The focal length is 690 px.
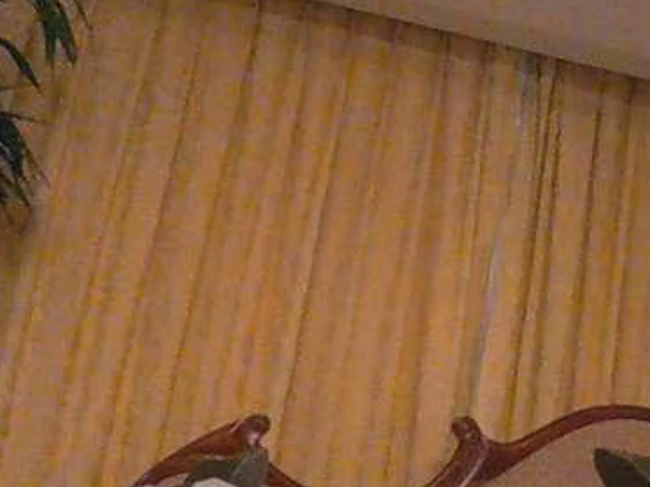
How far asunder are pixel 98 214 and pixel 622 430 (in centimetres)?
179.5

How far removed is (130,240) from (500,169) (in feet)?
4.343

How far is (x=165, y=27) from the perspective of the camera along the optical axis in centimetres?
253.8

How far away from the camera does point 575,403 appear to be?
2.357 metres

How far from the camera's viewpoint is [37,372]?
2.306m

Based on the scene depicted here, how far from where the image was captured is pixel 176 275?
238.3 centimetres

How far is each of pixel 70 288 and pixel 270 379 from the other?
2.358 ft

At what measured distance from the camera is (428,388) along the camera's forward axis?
2337 mm

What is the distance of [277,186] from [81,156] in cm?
65.7

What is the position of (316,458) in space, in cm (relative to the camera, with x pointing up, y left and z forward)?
(-73.0, 2.8, 231.0)

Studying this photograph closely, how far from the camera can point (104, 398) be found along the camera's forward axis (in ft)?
7.585

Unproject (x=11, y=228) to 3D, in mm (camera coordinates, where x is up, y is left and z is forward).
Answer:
(43, 1016, 2375)

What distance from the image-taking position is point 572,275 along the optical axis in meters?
2.460

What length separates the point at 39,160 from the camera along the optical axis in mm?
2393

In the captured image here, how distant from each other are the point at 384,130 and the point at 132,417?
4.313 feet

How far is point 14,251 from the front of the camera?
7.753 ft

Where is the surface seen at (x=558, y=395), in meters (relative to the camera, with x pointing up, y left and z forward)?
(-0.543, -0.837, 2.370)

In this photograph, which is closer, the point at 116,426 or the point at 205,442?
the point at 205,442

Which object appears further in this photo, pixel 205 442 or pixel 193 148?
pixel 193 148

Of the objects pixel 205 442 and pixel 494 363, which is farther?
pixel 494 363

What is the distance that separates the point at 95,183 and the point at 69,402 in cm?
73.1
